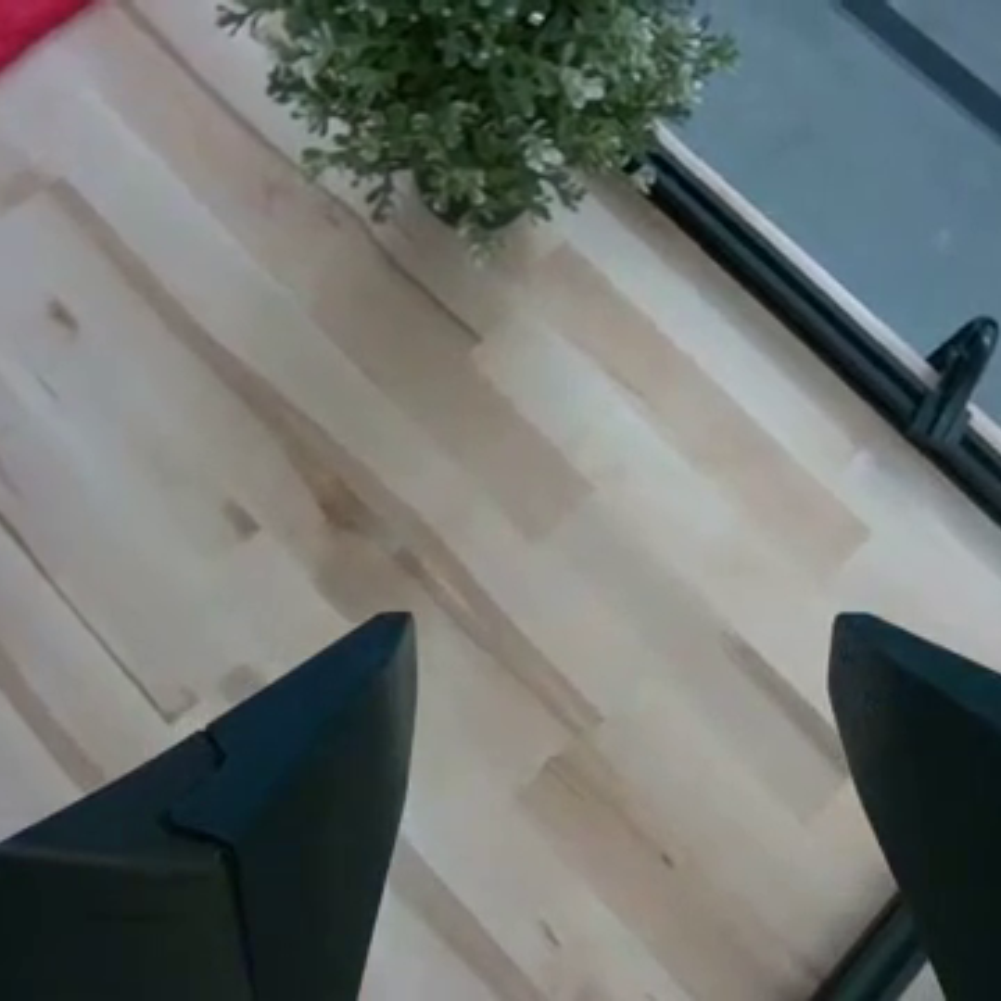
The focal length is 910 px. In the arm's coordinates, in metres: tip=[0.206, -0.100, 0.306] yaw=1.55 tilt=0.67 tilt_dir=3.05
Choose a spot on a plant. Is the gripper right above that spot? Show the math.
Plant: pixel (496, 98)
Where the gripper would land: (542, 756)
Offset right in the image ~ -0.026 m
Offset up in the image ~ 0.235 m
Image right, in the arm's axes = (cos(yaw), sin(yaw)) = (cos(1.55), sin(1.55)) = (0.021, 1.000)
Image up, in the arm's axes = (-sin(yaw), cos(yaw)) = (-1.000, 0.021)
Move = offset right * image right + offset up * image up = -0.026 * (0.021, 1.000) + 0.235 * (-1.000, 0.021) = (-0.236, -0.021) m
Target = tip + move = (0.206, -0.100) + (-0.236, -0.021) = (-0.030, -0.121) m
Distance to move = sqrt((-0.236)**2 + (-0.021)**2) = 0.237 m
Lined up (within 0.02 m)? 0.237 >= 0.02, so no
